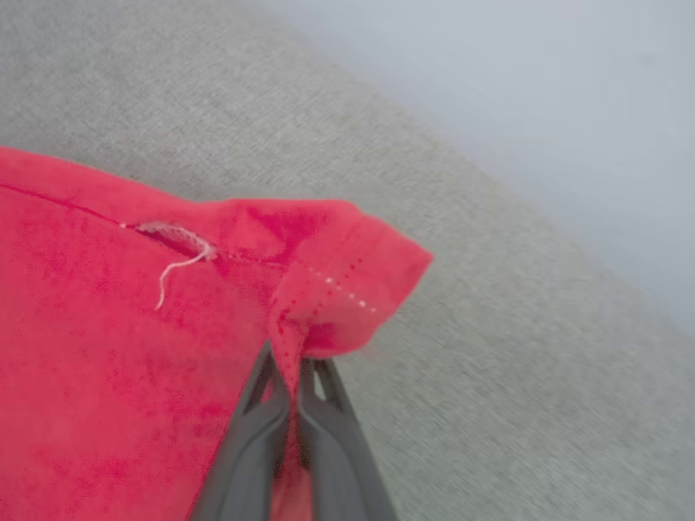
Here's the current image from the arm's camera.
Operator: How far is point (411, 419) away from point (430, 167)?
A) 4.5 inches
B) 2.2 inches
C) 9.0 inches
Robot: A)
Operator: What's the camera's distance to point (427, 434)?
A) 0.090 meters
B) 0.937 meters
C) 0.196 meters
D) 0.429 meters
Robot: C)
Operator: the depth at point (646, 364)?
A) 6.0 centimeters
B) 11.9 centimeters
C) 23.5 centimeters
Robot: C)
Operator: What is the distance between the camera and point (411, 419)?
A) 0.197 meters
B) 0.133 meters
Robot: A)
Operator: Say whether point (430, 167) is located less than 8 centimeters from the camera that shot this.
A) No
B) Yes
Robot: A)
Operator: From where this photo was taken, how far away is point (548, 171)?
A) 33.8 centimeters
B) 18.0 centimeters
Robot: A)
